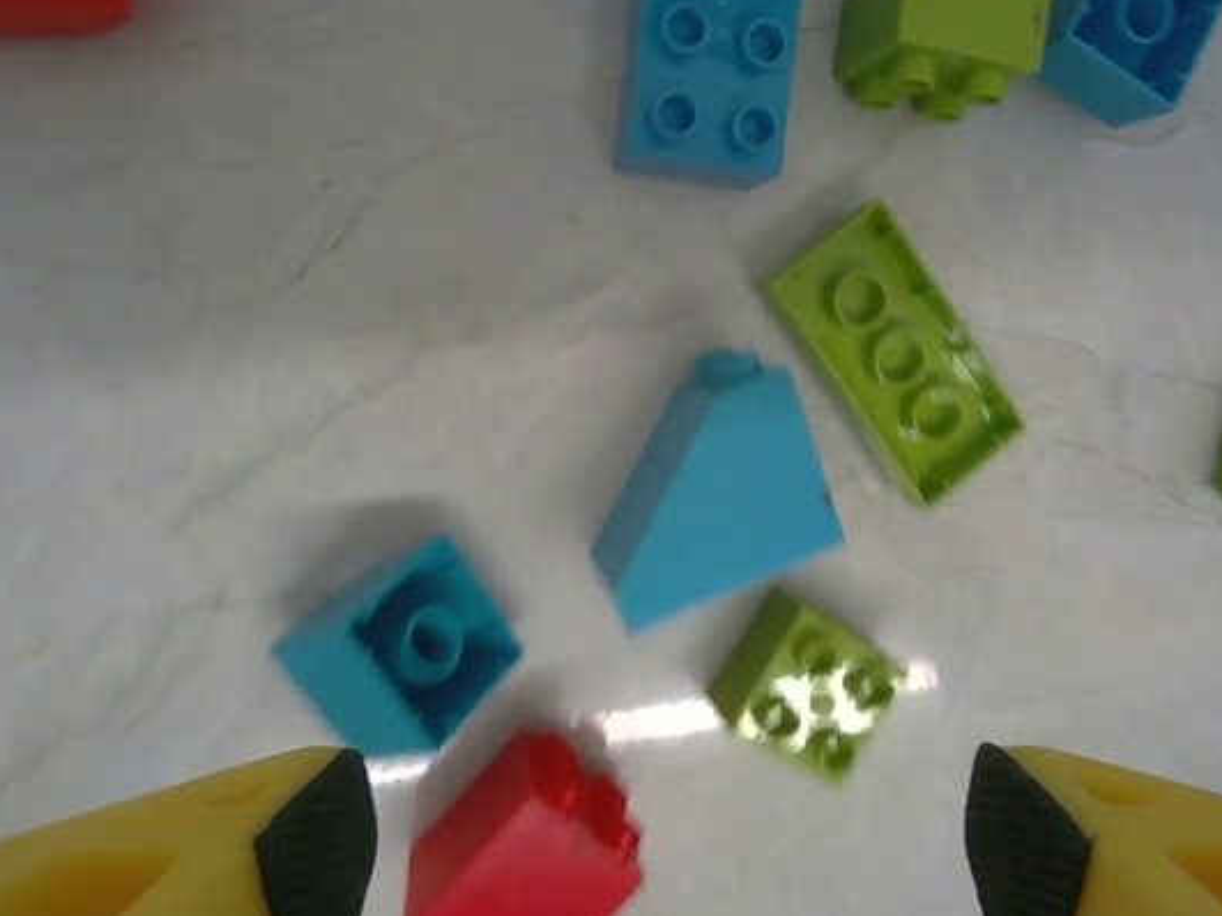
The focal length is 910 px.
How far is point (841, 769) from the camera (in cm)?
19.8
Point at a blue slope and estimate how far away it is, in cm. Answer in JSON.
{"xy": [721, 493], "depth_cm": 17.5}
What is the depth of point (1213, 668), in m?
0.245
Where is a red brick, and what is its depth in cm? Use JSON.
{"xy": [521, 868], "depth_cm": 17.6}
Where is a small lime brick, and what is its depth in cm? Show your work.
Pixel: (808, 689)
Opposite edges: (737, 644), (873, 731)
Apparent size = sqrt((873 - 737)**2 + (731 - 644)**2) = 161 px
Actual size ~ 3.6 cm
Distance from the camera = focal length * actual size / apparent size = 910 * 3.6 / 161 = 20.3 cm
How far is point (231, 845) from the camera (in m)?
0.068
